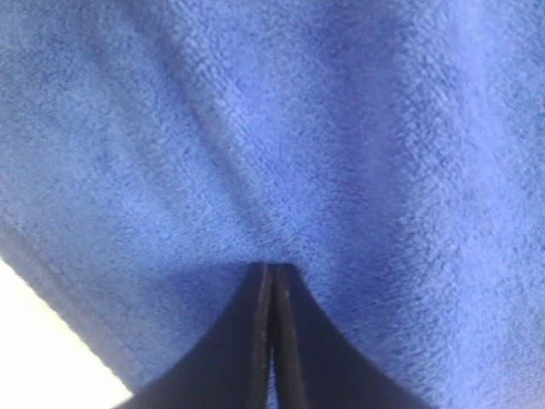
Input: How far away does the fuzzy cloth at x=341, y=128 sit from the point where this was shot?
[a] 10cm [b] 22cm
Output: a
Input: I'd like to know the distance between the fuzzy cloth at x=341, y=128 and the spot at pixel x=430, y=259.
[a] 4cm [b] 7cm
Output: a
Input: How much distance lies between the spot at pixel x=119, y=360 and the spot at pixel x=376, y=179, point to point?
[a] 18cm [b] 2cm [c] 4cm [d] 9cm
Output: d
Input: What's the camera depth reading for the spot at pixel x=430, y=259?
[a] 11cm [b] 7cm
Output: a
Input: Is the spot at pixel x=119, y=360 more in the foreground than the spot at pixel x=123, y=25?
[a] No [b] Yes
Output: a
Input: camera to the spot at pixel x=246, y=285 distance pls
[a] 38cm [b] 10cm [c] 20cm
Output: b
